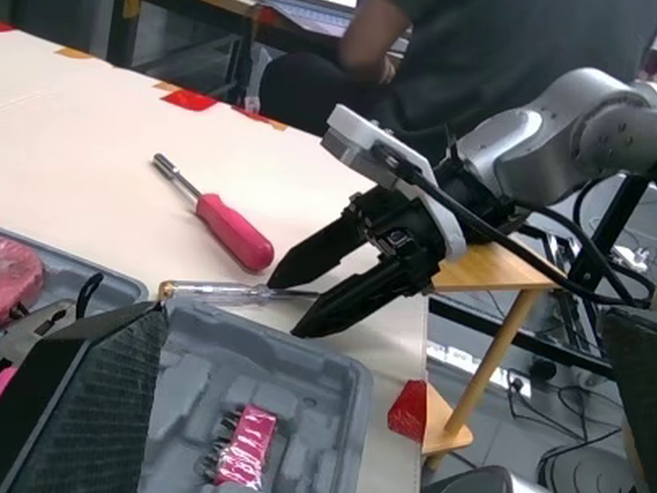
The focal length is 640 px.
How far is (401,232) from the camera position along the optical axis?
364mm

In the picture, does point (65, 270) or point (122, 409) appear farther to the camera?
point (65, 270)

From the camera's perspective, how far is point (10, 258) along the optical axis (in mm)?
326

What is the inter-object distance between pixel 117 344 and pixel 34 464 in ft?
0.077

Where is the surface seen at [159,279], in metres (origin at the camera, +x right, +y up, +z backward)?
(-0.102, -0.020, -0.386)

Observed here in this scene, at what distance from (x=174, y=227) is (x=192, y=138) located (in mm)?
173

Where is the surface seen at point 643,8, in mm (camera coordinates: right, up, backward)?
(481, 363, -980)

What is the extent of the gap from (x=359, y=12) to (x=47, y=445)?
1044 mm

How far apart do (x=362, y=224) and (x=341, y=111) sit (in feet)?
0.218

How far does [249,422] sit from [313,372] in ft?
0.207

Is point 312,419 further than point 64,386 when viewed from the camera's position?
Yes

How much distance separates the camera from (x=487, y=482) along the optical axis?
0.430 meters

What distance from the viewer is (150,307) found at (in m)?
0.097

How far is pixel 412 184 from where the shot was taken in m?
0.360

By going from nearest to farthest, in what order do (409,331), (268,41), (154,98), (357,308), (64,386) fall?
(64,386)
(357,308)
(409,331)
(154,98)
(268,41)

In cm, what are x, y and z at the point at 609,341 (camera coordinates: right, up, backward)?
(4.5, -1.5, -10.2)

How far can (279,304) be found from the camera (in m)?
0.409

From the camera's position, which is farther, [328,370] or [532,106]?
[532,106]

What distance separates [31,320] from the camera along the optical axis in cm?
30.0

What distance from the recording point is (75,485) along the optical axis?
0.223 ft

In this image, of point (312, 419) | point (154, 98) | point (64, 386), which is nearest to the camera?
point (64, 386)

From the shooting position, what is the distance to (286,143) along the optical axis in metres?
0.664

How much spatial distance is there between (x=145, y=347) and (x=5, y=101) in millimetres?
533
